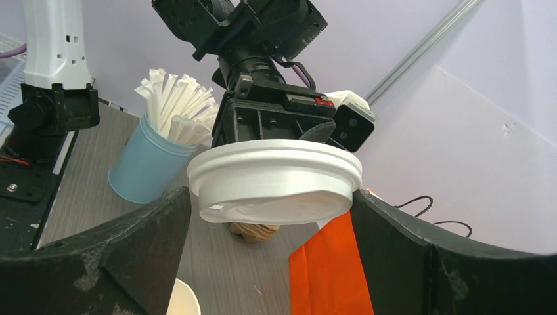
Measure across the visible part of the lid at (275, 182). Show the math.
Real size ~ 8.5 cm
Endpoints: (189, 182), (361, 182)
Apparent size = 361 - 189 = 172 px
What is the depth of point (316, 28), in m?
0.273
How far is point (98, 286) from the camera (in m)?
0.072
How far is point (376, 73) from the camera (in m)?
0.894
